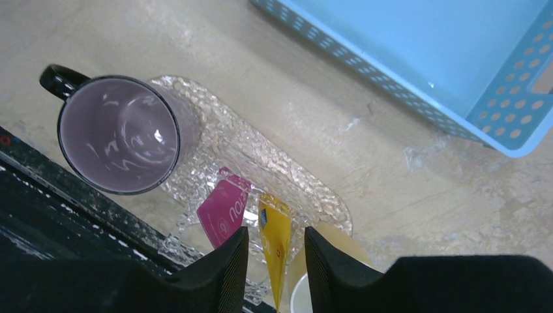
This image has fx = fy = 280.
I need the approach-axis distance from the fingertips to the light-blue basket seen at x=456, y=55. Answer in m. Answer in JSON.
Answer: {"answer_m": 0.207}
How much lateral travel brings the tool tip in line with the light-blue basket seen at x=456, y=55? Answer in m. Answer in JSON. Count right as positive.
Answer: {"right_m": 0.189}
